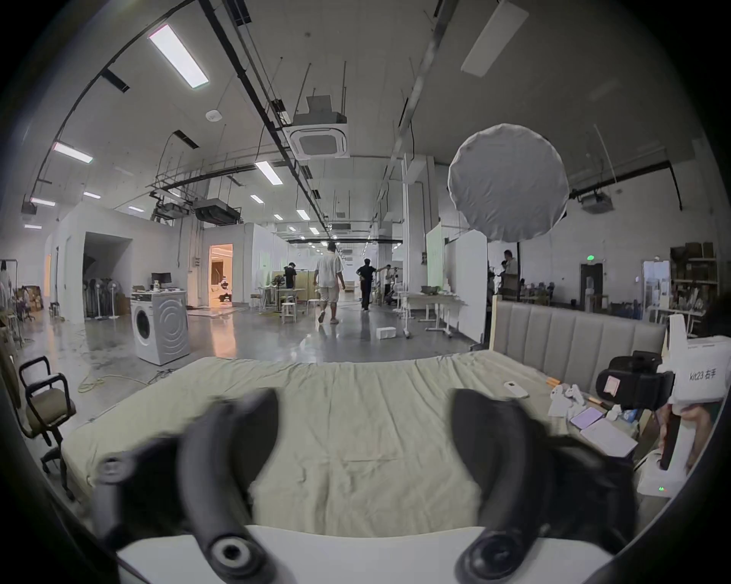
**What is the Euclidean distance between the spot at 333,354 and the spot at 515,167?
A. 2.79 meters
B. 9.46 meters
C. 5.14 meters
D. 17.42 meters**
A.

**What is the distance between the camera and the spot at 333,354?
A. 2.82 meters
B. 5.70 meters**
A.

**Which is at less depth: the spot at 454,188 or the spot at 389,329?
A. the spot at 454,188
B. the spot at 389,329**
A.

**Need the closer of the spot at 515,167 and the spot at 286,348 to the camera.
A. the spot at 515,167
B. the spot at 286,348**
A.

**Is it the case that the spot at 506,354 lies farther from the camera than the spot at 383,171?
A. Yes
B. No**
B.

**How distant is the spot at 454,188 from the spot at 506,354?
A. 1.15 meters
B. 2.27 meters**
A.

